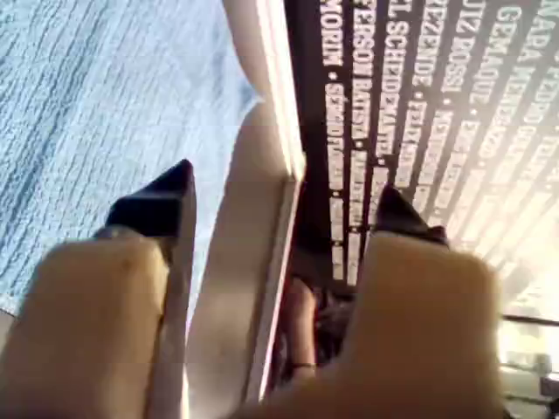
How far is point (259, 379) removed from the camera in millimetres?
681

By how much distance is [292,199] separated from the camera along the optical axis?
2.582 ft
